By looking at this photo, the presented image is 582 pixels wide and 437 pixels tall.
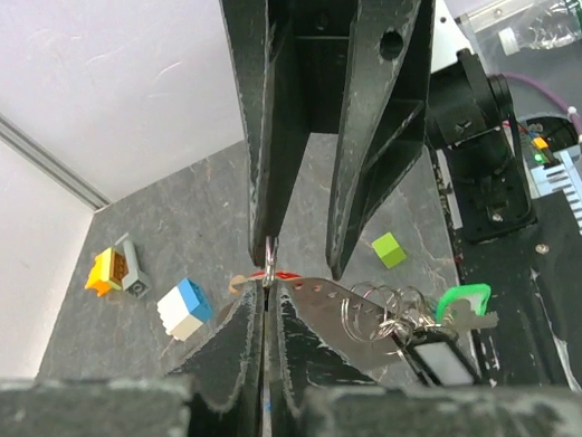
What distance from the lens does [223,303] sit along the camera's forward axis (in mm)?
653

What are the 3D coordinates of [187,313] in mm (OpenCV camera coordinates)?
(-138, 126, 632)

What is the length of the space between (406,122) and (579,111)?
44.3cm

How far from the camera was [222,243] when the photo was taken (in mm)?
731

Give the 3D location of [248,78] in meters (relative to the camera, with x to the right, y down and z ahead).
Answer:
(-0.015, -0.050, 0.174)

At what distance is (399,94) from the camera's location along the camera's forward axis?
0.193 m

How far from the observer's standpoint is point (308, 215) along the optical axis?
26.24 inches

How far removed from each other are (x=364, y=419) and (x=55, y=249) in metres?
1.018

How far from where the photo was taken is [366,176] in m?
0.182

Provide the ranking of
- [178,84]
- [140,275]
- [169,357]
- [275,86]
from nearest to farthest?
[275,86], [169,357], [140,275], [178,84]

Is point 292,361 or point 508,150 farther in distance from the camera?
point 508,150

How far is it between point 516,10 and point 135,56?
0.583 metres

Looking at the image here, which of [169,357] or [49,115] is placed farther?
[49,115]

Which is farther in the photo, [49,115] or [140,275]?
[49,115]

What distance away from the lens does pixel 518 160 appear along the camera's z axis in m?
0.505

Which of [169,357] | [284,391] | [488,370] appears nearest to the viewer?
[284,391]

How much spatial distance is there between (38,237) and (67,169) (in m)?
0.163

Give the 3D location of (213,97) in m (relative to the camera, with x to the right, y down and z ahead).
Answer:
(-0.138, -0.213, 0.857)

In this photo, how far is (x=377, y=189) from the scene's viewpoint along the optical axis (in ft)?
0.647

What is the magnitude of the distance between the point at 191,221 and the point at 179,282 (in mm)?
120

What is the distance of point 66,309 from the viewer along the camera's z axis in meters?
0.860

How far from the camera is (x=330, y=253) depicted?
170 mm

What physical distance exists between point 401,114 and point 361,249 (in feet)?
1.318
